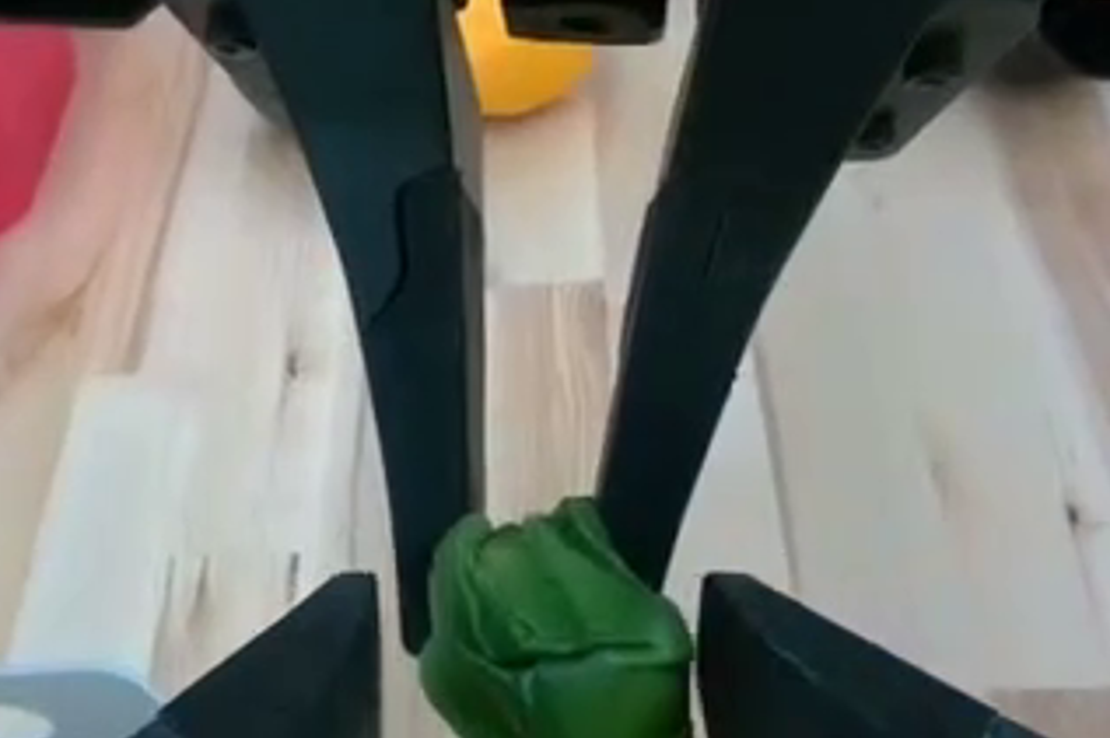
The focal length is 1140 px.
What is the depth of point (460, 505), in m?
0.118
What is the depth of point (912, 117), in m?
0.130
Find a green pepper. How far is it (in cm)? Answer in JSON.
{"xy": [558, 652], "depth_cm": 10.4}
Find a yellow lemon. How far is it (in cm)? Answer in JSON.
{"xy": [530, 71], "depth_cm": 40.3}
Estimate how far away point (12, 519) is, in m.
0.350
